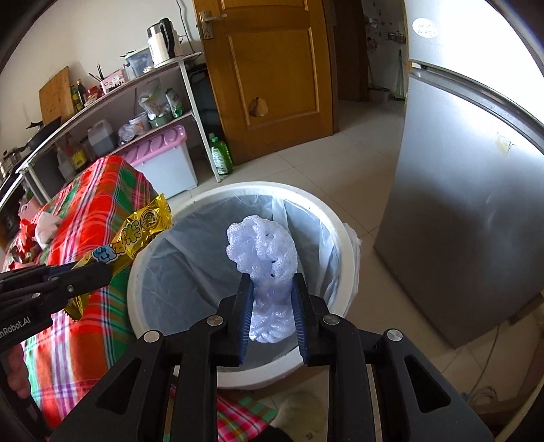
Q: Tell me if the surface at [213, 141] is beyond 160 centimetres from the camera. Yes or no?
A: No
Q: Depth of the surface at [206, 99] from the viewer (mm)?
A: 1041 millimetres
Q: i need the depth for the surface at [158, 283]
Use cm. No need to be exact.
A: 23 centimetres
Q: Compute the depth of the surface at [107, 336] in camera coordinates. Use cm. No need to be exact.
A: 12 centimetres
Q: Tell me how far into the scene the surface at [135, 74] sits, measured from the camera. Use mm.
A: 714 millimetres
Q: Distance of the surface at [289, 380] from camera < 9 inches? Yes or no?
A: No
